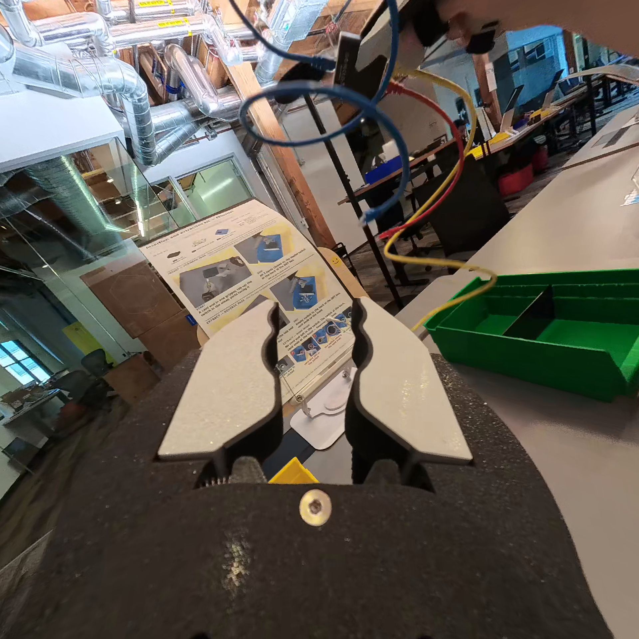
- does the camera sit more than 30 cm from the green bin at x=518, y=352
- Yes
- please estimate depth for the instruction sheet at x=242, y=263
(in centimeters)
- 53.4 cm
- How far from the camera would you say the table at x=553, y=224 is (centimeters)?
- 98.7 cm
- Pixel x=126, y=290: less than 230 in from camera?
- Yes
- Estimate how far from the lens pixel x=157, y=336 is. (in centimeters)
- 275.6 cm
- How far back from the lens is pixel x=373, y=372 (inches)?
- 3.3 in
